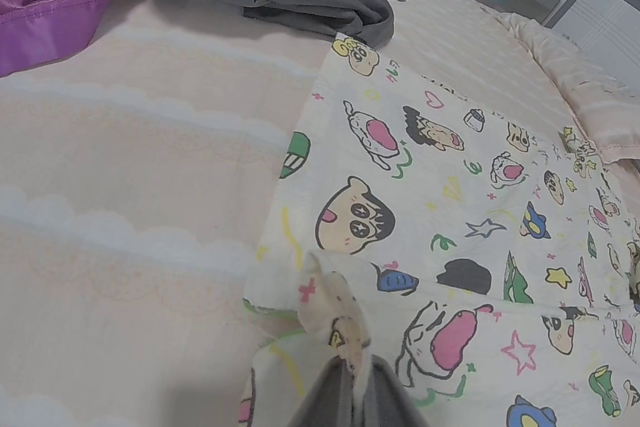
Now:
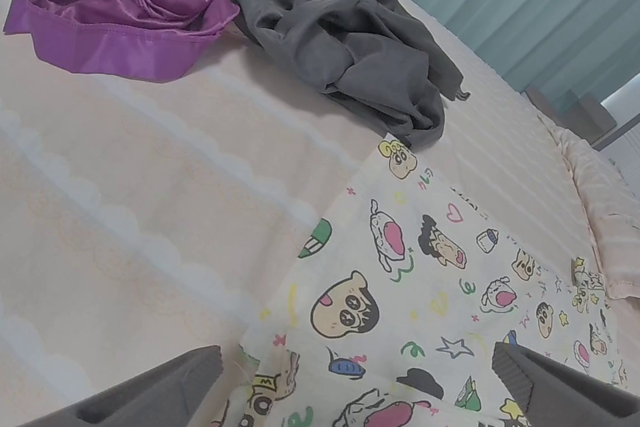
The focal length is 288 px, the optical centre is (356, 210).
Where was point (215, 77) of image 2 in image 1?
[125, 34]
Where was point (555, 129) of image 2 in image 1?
[501, 15]
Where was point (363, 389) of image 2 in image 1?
[418, 305]
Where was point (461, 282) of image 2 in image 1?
[465, 163]
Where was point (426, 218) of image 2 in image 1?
[407, 109]
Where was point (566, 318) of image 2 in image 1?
[573, 185]
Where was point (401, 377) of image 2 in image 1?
[441, 275]
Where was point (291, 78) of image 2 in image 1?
[211, 11]
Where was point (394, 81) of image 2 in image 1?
out of view
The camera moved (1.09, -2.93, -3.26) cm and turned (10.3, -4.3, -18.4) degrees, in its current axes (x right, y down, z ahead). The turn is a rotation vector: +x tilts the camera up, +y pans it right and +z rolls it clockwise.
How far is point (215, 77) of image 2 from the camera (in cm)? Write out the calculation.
Same point in image 1: (125, 34)
Lens distortion: too large to triangulate
Depth by eye ≈ 22.5 cm
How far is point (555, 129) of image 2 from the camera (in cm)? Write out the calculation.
Same point in image 1: (501, 15)
Lens distortion: too large to triangulate
Depth by eye ≈ 90.3 cm
